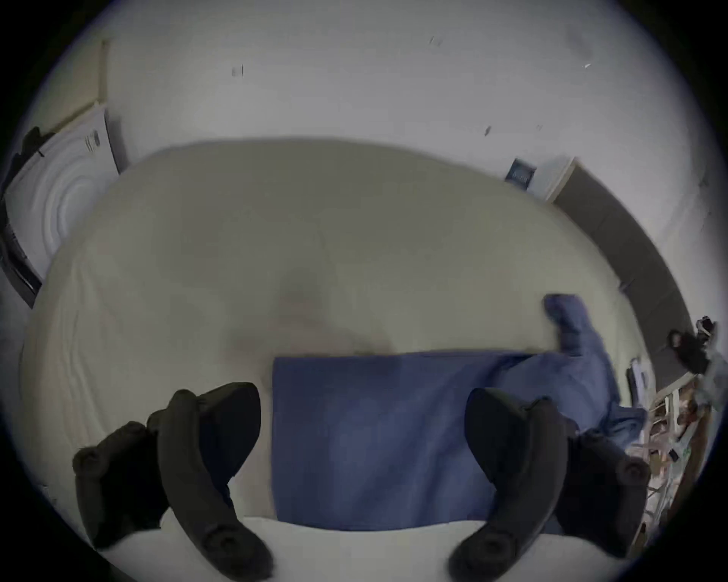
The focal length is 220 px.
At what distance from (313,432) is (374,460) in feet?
0.189

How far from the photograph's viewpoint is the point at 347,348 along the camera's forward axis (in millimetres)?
199

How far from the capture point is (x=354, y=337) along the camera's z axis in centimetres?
20.7

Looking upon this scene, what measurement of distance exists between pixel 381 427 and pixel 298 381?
8.4cm

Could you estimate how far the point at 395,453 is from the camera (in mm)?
152

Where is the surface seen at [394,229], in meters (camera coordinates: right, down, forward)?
(0.046, -0.097, 0.324)

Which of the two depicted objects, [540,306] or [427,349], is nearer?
[427,349]

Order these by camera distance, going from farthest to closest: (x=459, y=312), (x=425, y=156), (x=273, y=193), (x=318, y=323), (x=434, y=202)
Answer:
(x=425, y=156) > (x=434, y=202) > (x=273, y=193) > (x=459, y=312) > (x=318, y=323)

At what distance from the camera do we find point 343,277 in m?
0.248

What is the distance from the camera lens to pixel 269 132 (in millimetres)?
591

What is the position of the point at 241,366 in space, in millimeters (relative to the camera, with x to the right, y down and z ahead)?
(-111, 67, 167)

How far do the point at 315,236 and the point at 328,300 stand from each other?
0.344ft

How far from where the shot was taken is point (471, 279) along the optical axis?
11.48 inches

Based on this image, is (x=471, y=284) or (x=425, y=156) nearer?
(x=471, y=284)

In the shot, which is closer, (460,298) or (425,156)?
(460,298)

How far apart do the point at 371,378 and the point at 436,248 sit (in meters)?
0.222

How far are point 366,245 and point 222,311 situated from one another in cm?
19.8

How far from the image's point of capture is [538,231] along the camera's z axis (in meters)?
0.492

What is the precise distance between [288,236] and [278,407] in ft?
0.694

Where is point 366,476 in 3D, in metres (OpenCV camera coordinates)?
(0.002, 0.153, 0.135)

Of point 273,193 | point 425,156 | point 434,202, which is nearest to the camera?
point 273,193

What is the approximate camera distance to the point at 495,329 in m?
0.247

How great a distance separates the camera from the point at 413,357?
0.671 feet
